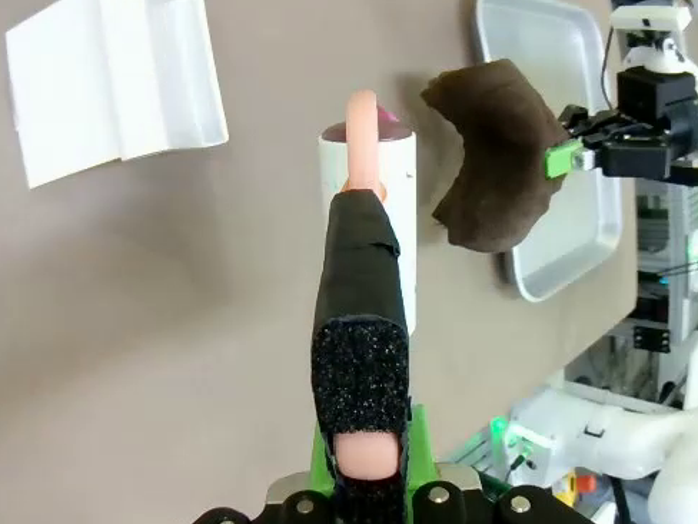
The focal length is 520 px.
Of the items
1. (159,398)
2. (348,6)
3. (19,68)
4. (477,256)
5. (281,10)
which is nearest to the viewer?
(19,68)

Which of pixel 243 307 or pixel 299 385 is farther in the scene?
pixel 299 385

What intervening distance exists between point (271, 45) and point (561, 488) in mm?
932

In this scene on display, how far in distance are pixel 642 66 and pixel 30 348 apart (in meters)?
0.518

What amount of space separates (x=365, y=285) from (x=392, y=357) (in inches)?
0.64

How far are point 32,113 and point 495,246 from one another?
0.353 metres

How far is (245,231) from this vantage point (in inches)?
14.47

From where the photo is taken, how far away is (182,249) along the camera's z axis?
1.111 ft

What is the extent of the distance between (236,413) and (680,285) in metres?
1.789

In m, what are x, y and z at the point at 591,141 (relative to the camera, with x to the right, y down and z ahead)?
(0.187, -0.098, 0.367)

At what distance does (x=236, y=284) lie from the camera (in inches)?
14.40

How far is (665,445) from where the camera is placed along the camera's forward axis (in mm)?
668

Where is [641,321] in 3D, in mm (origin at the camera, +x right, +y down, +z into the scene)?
(1150, 213, 1801)

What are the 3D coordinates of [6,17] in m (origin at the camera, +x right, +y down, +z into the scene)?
(-0.212, -0.157, 0.248)

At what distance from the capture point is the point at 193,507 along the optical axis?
351 mm

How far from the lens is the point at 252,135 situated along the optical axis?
0.365 m

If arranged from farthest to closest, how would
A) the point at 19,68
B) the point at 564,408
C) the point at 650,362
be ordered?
1. the point at 650,362
2. the point at 564,408
3. the point at 19,68

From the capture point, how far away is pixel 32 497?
27.5 centimetres

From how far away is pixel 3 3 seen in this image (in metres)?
0.245

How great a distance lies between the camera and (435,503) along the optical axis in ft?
0.331

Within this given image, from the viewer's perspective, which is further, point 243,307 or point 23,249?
point 243,307

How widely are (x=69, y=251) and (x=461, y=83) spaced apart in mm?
305

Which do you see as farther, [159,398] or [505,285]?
[505,285]
